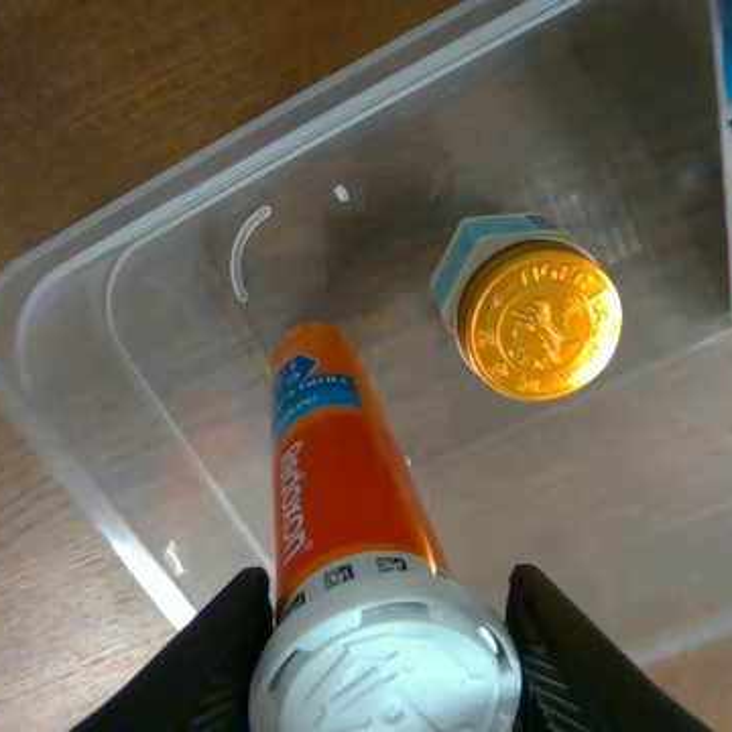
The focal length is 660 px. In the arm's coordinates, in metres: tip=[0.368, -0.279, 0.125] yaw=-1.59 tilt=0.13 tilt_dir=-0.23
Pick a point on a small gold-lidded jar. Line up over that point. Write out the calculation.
Small gold-lidded jar: at (531, 301)
Where the gripper would land: (384, 339)
Gap right in the picture ≈ 0.033 m
Gap up in the picture ≈ 0.027 m
Picture right, in the arm's axes = (cos(yaw), sin(yaw)) = (cos(-1.59), sin(-1.59)) = (-0.019, -1.000)
Picture up, in the arm's axes = (-sin(yaw), cos(yaw)) = (1.000, -0.019)
Move = gap right × picture right + gap up × picture up = 0.033 × (-0.019, -1.000) + 0.027 × (1.000, -0.019) = (0.026, -0.034) m
Goal = tip + move = (0.368, -0.279) + (0.026, -0.034) = (0.394, -0.313) m
Length of the move = √(0.026² + (-0.034)²) = 0.043 m
Lined up to begin with (within 0.02 m)? 0.043 ≥ 0.02, so no
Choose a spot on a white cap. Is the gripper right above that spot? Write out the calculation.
White cap: at (387, 657)
Where the gripper would land: (384, 339)
Gap right in the picture ≈ -0.001 m
Gap up in the picture ≈ 0.009 m (measured parallel to the ground, though from here the point appears below the landing spot)
Picture right, in the arm's axes = (cos(yaw), sin(yaw)) = (cos(-1.59), sin(-1.59)) = (-0.019, -1.000)
Picture up, in the arm's axes = (-sin(yaw), cos(yaw)) = (1.000, -0.019)
Move = gap right × picture right + gap up × picture up = -0.001 × (-0.019, -1.000) + 0.009 × (1.000, -0.019) = (0.009, 0.001) m
Goal = tip + move = (0.368, -0.279) + (0.009, 0.001) = (0.377, -0.278) m
Length of the move = √(0.009² + 0.001²) = 0.009 m
Lined up (within 0.02 m)? 0.009 < 0.02, so yes
